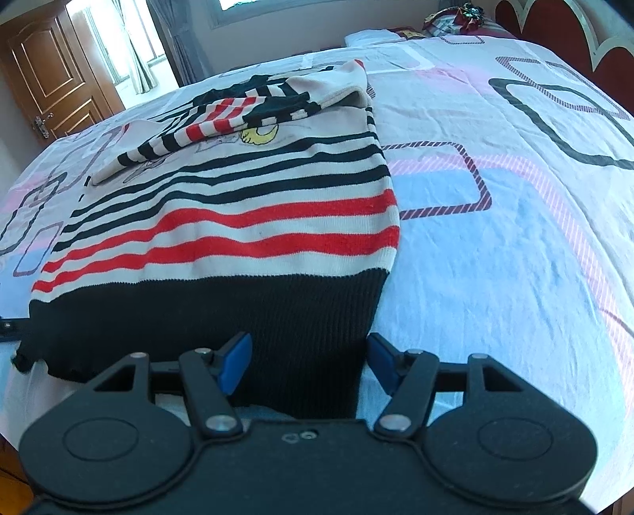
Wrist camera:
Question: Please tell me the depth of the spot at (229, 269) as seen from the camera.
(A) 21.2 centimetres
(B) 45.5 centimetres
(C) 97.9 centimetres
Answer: A

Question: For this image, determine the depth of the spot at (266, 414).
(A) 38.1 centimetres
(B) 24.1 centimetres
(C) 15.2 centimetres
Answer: C

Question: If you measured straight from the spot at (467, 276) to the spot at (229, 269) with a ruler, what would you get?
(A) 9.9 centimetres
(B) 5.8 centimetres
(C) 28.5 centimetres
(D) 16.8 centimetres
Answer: D

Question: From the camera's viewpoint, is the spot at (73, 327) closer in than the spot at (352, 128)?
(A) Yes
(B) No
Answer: A

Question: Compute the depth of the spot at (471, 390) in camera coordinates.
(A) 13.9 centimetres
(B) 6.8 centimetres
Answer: B

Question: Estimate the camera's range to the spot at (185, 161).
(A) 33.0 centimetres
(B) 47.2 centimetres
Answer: A

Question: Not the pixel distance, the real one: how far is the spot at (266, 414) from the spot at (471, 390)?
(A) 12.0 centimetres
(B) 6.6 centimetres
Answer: A

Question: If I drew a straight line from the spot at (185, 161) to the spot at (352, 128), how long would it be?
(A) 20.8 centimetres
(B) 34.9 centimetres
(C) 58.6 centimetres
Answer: A

